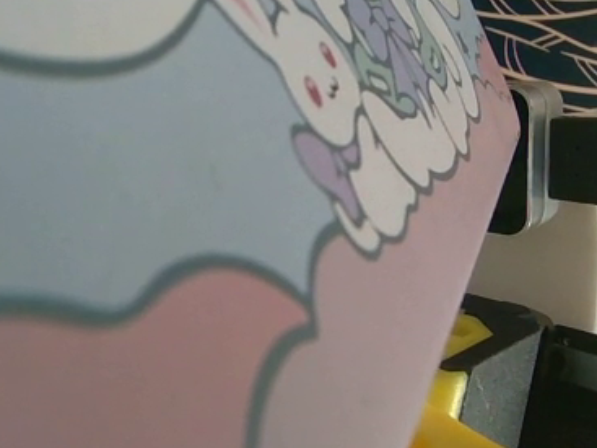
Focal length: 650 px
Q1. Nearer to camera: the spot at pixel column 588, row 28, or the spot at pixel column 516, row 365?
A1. The spot at pixel column 516, row 365.

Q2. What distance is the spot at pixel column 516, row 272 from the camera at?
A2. 7.8 inches.

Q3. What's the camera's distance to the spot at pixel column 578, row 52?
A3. 24.9 inches.

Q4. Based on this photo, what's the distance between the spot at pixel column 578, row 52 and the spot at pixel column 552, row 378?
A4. 21.2 inches.

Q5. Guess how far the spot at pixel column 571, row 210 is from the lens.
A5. 7.5 inches.

